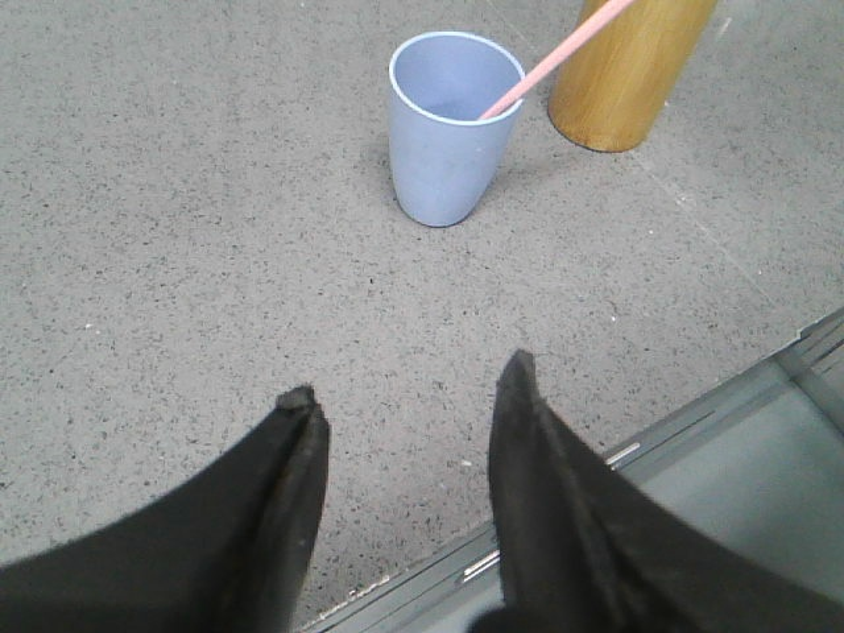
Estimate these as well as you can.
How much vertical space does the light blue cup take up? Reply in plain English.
As it sits, the light blue cup is 4.3 inches tall.

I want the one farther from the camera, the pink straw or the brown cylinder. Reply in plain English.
Between the pink straw and the brown cylinder, the greater distance from the camera belongs to the brown cylinder.

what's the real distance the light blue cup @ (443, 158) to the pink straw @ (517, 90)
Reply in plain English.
The light blue cup @ (443, 158) and the pink straw @ (517, 90) sit about 2.2 inches from each other.

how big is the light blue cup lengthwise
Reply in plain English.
Along its longest axis, the light blue cup measures 4.6 inches.

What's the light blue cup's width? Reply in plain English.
The light blue cup is approximately 2.8 inches in width.

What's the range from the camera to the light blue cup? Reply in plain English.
The scene depth at the light blue cup is 14.5 inches.

